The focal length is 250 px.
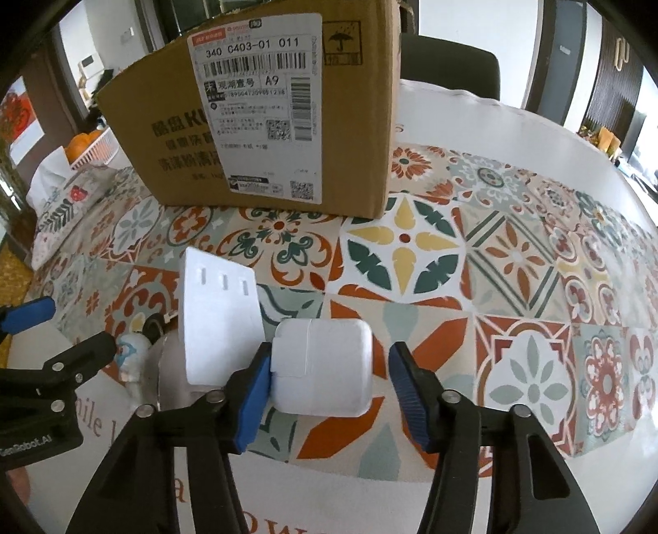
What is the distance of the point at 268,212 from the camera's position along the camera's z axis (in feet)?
0.640

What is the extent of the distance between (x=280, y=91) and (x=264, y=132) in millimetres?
30

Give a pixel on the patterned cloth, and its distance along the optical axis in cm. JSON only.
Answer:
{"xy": [513, 263], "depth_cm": 15.3}

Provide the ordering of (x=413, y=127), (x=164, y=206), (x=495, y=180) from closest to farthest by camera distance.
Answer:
(x=495, y=180), (x=164, y=206), (x=413, y=127)

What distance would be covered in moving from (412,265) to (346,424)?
0.104 m

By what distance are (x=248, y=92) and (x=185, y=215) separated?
0.481 feet

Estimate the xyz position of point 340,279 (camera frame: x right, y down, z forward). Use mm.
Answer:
(5, -2, 158)

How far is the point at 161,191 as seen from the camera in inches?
7.72

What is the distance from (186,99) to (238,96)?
0.130ft

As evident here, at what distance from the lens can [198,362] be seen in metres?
0.095

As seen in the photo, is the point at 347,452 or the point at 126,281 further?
the point at 126,281

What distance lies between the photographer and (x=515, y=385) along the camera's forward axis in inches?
4.40

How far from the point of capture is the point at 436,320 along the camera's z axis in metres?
0.139

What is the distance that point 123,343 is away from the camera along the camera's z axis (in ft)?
0.383

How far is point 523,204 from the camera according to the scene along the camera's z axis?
0.602 feet

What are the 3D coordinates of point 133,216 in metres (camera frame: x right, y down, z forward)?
(-0.235, -0.079, 0.224)

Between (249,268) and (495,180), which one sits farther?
(495,180)

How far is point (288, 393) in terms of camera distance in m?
0.099

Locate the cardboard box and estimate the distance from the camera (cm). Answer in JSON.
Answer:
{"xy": [263, 119], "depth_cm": 11.9}
